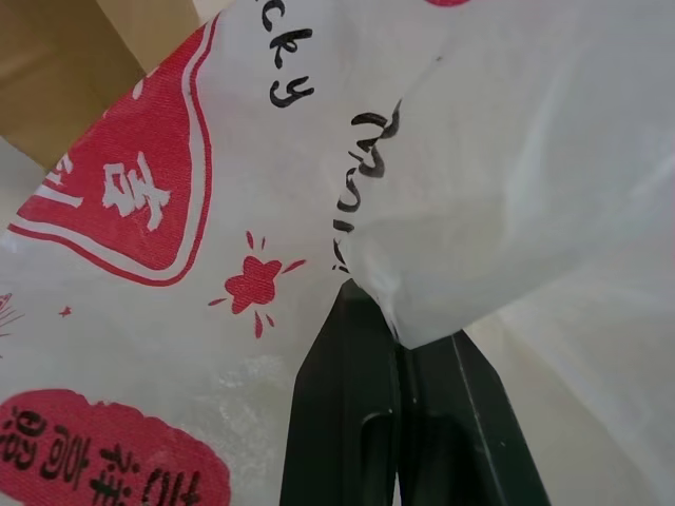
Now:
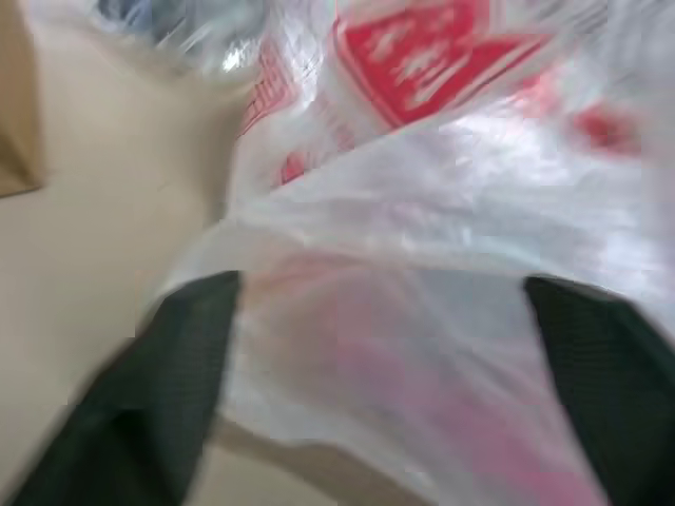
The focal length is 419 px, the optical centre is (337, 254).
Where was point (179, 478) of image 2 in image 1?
on the gripper
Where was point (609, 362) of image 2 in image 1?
on the gripper
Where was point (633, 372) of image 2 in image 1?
on the gripper
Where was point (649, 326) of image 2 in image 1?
on the gripper
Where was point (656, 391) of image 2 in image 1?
on the gripper
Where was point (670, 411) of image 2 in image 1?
on the gripper
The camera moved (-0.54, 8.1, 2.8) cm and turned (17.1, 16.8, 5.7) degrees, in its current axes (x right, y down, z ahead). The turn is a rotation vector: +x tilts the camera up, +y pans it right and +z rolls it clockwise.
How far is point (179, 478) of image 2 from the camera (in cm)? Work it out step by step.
Match in image 1: it moves with the camera, so can't triangulate
Estimated depth ≈ 6.8 cm
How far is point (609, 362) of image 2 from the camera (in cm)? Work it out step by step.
Match in image 1: it moves with the camera, so can't triangulate
Estimated depth ≈ 7.2 cm
